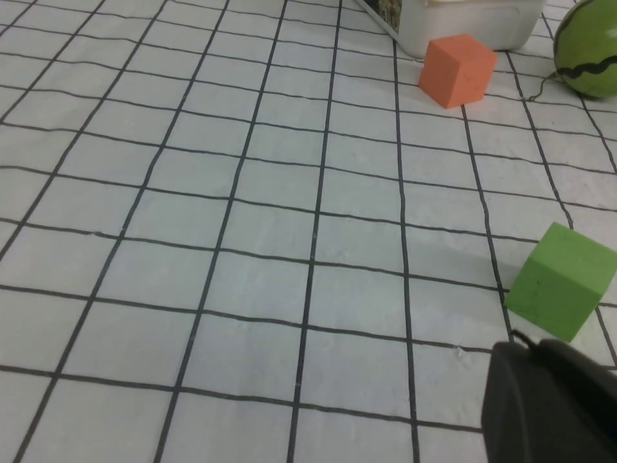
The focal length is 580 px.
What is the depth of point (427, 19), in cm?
42.3
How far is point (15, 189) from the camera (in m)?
0.298
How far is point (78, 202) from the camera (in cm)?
29.6
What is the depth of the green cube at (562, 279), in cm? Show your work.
Physical size ≈ 4.6 cm
Edges: (537, 325), (587, 238)
Size in pixels = sqrt((587 - 537)^2 + (325 - 238)^2) = 100 px
Distance from the camera = focal length * physical size / size in pixels = 580 * 4.6 / 100 = 26.7 cm
